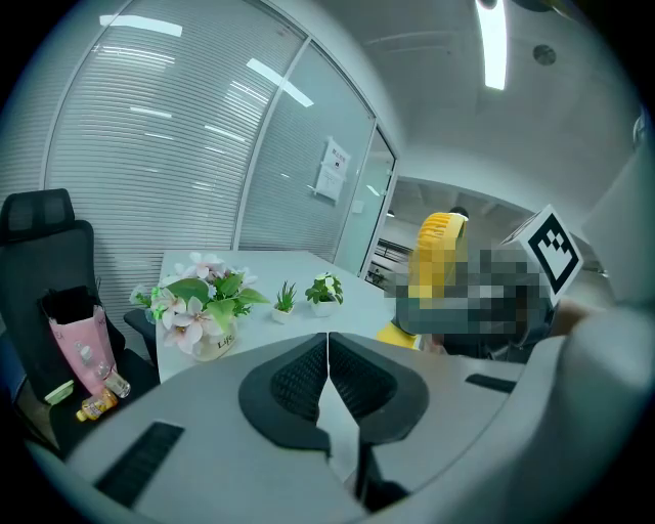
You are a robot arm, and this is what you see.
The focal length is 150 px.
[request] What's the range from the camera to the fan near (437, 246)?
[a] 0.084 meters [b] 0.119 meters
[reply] [b]
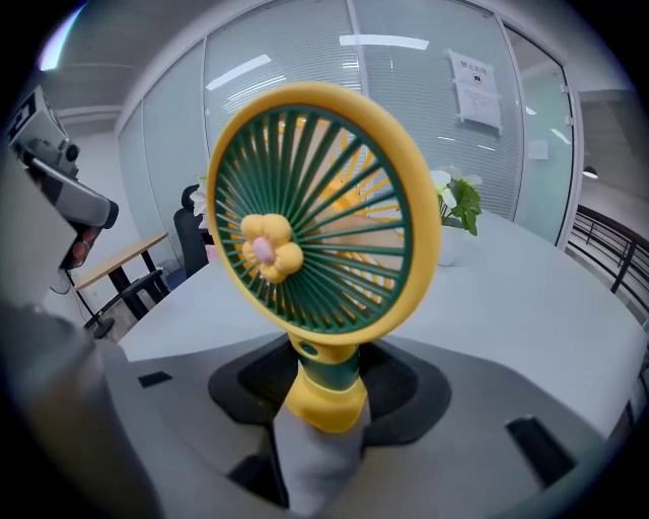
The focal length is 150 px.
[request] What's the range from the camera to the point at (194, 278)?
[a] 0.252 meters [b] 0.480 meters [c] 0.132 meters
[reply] [a]
